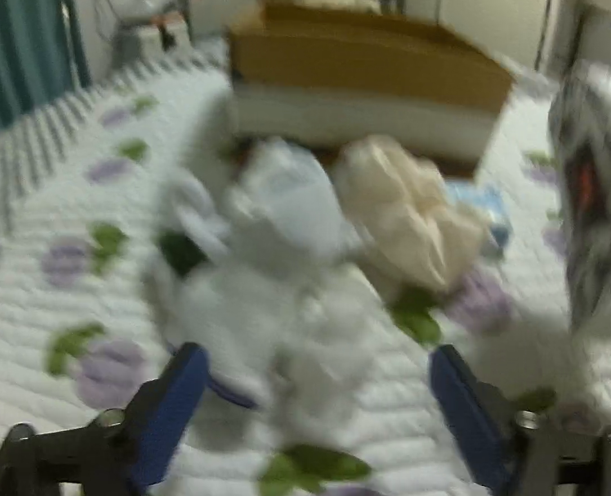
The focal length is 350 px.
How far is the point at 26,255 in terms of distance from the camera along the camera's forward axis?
0.212 metres

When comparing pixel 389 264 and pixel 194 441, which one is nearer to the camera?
pixel 194 441

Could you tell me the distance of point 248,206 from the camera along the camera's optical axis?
149 mm

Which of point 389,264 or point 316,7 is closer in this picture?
point 389,264

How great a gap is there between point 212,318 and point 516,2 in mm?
2435

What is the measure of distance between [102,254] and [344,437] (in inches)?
7.71

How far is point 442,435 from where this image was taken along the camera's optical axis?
0.139 metres

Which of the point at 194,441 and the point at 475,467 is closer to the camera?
the point at 475,467

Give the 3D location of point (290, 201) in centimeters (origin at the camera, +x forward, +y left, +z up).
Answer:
(15.0, 0.7, 2.0)

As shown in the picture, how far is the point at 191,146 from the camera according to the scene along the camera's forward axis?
0.969ft

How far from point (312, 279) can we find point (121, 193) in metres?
0.193

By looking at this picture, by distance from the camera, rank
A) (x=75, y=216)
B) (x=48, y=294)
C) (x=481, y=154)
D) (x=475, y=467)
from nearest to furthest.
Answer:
(x=475, y=467)
(x=48, y=294)
(x=75, y=216)
(x=481, y=154)

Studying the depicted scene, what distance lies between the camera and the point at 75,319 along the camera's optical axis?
0.184m

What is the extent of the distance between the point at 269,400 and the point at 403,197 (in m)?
0.125

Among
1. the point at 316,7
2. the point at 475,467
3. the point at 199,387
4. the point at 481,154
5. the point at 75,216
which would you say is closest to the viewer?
the point at 475,467

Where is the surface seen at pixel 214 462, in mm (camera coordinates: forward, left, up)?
(134, 43, -98)

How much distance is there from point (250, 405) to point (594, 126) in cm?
18.6

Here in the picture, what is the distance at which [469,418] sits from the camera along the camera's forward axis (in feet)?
0.244

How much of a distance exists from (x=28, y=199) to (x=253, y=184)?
9.79 inches

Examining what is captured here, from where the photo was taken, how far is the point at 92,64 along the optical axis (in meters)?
1.462

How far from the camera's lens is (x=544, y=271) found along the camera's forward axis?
195mm

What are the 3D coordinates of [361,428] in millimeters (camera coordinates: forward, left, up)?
(145, -26, -84)

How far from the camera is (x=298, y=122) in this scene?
9.44 inches
